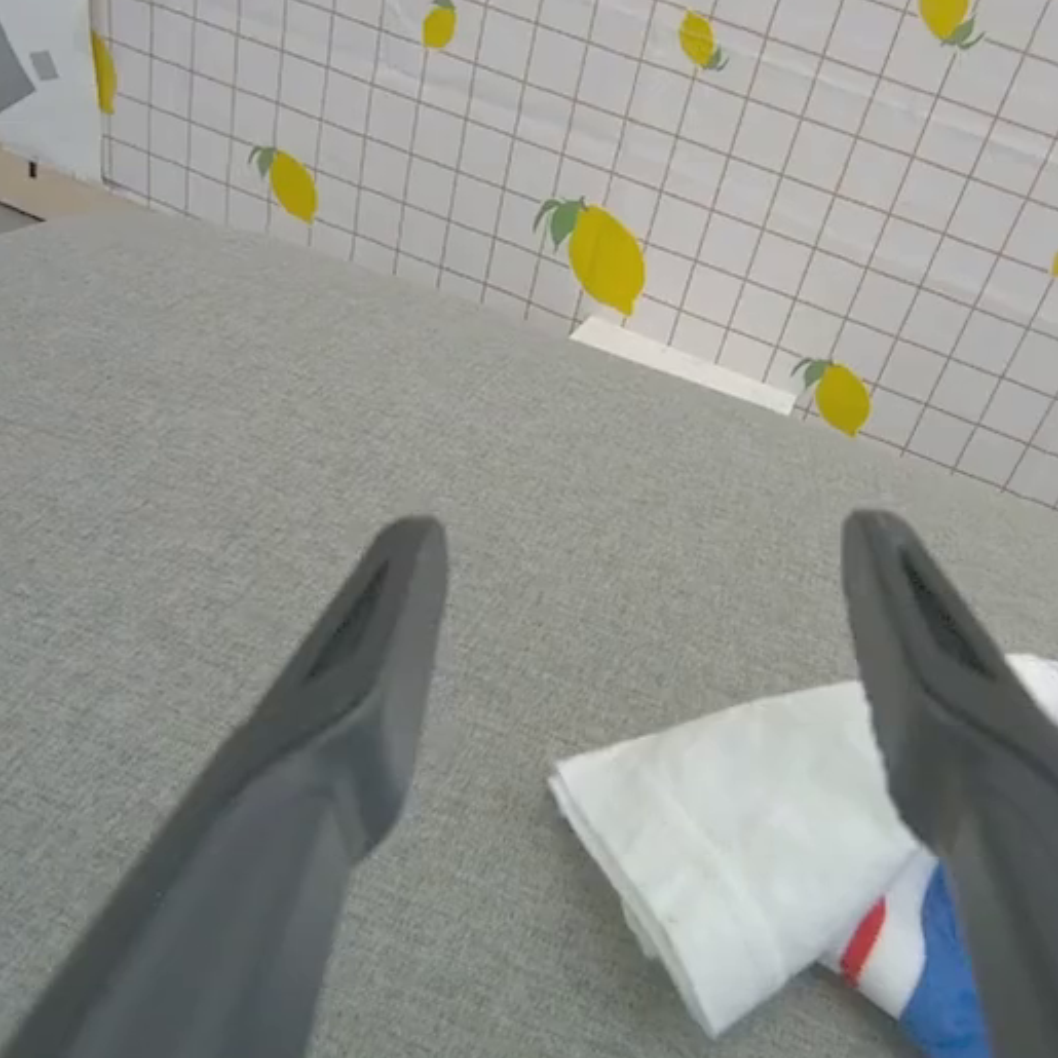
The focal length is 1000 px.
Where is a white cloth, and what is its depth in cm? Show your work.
Position in the image: (734, 816)
Opposite edges: (694, 721), (829, 950)
Size in the image = √((829 − 694)² + (950 − 721)²) = 266 px
True size ≈ 5.3 cm
Distance from the camera = focal length × true size / size in the image = 1000 × 5.3 / 266 = 19.9 cm
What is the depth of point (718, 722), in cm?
22.4
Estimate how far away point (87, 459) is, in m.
0.297
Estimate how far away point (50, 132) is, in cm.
107.7
